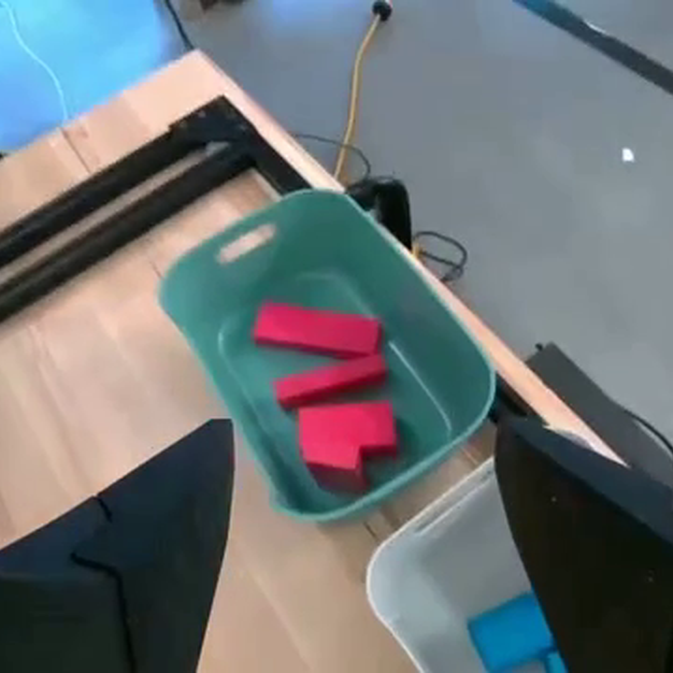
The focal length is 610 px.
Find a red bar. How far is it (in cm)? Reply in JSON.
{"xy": [343, 335], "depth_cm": 42.5}
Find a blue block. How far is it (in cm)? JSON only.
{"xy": [509, 629], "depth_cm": 31.9}
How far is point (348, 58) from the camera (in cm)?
189.3
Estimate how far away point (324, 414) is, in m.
0.38
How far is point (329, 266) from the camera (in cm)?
46.1
